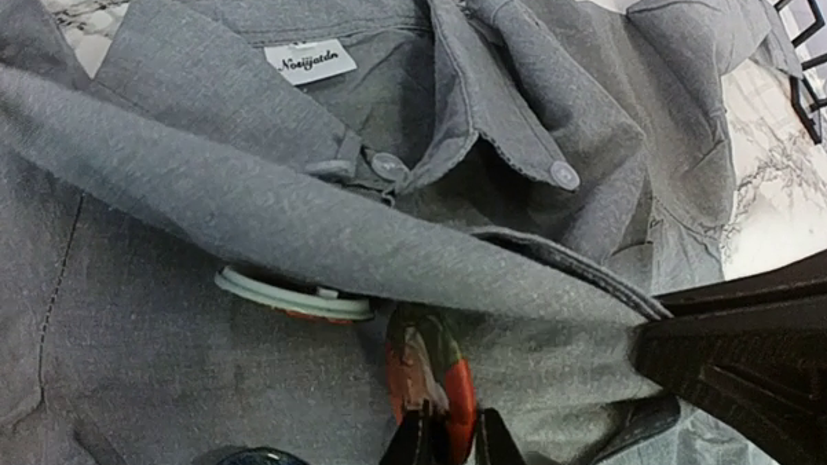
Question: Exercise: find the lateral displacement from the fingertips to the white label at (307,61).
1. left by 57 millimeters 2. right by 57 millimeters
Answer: 1. left by 57 millimeters

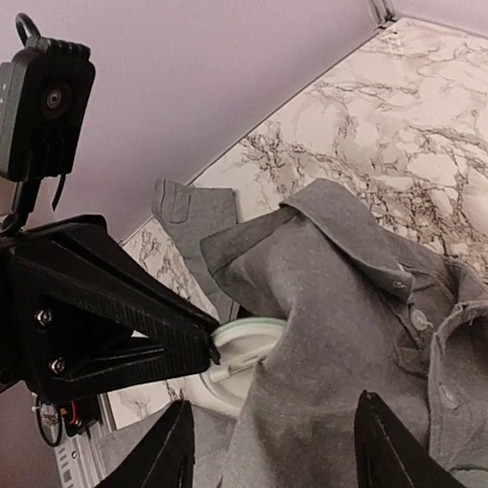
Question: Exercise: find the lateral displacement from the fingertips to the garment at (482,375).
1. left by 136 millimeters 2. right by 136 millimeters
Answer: 2. right by 136 millimeters

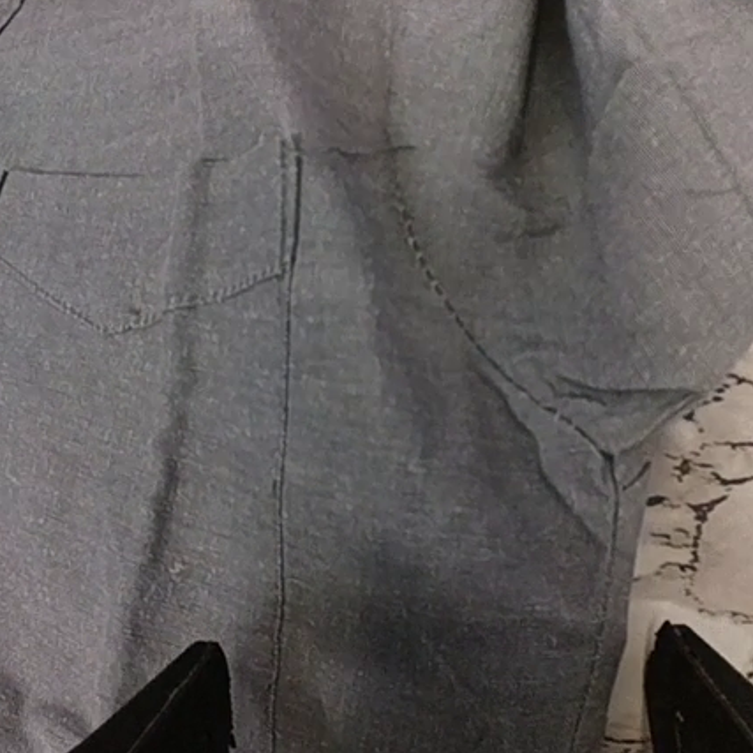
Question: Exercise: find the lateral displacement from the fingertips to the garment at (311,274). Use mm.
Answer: Left by 20 millimeters

